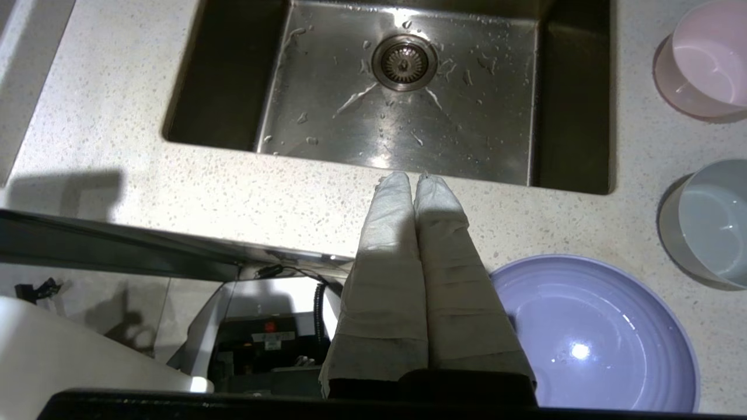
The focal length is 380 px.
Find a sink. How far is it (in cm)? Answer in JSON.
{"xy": [403, 87], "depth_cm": 68.9}
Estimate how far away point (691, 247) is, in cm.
36.9
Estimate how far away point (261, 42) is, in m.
0.656
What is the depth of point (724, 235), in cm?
37.0
